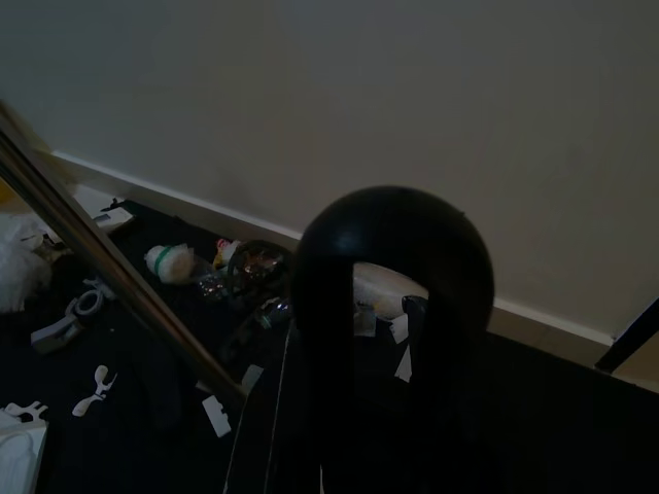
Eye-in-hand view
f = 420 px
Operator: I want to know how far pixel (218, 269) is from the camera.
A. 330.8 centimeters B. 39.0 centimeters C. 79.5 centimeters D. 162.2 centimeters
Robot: C
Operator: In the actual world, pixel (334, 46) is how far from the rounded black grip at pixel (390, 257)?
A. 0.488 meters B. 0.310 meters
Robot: A
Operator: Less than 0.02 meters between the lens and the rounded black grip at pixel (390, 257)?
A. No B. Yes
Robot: A
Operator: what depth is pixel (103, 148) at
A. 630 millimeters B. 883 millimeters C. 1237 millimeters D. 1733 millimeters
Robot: B
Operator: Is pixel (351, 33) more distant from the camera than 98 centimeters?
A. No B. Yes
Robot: A
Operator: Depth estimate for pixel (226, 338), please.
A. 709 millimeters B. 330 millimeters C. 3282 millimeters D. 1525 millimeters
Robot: A
